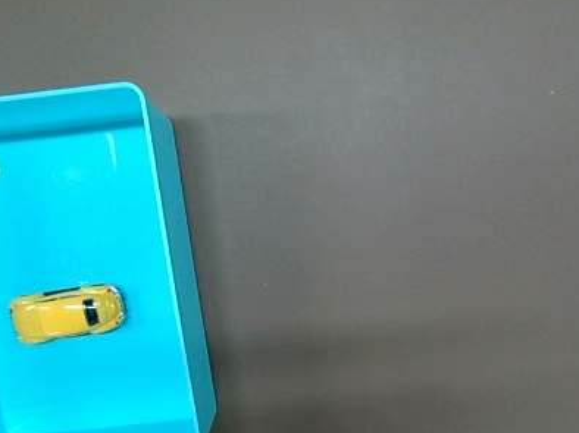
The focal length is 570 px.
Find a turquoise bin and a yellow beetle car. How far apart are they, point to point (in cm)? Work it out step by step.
Turquoise bin: at (5, 198), depth ≈ 54.5 cm
Yellow beetle car: at (50, 316), depth ≈ 52.3 cm
Difference in the image plane ≈ 12.6 cm
Depth difference = 54.5 − 52.3 = 2.2 cm
Distance = √(difference in the image plane² + depth difference²) = √(12.6² + 2.2²) = 12.8 cm
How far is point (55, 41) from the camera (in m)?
0.52
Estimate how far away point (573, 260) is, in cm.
56.1
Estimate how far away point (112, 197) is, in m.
0.55
